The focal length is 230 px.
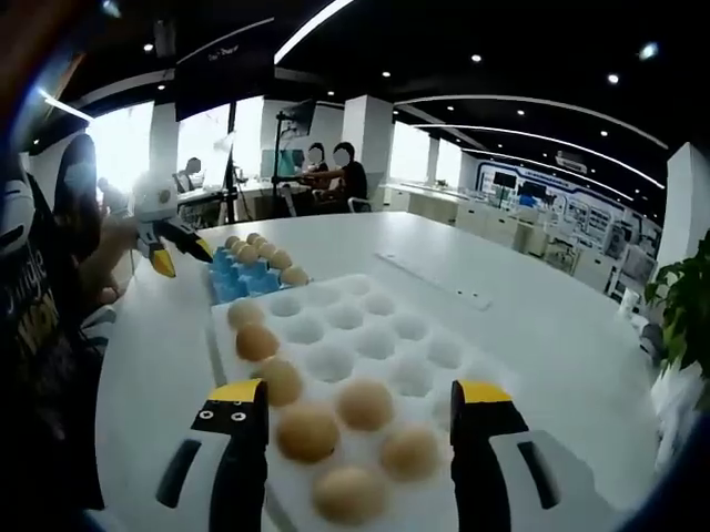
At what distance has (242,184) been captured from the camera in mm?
2658

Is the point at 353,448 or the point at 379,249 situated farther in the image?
the point at 379,249

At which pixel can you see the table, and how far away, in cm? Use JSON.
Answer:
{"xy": [533, 299], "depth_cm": 42.2}

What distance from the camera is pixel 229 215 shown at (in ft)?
3.111

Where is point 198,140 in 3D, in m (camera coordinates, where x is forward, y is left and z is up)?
(3.086, 3.023, 2.539)

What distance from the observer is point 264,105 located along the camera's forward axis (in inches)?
139.41

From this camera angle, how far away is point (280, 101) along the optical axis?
366.7cm

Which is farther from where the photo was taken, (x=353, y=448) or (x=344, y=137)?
(x=344, y=137)

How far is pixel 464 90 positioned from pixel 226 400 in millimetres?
4650

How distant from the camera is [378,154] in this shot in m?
4.324

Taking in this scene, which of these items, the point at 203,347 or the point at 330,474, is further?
the point at 203,347

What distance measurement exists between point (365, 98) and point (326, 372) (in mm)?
4917

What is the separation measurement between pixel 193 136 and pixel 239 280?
15.610ft

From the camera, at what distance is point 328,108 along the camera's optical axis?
166.78 inches

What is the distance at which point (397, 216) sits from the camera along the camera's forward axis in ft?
3.554

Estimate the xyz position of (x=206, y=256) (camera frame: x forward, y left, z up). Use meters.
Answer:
(0.310, 0.237, 0.029)

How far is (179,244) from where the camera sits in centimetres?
30.2

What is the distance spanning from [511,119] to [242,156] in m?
5.503
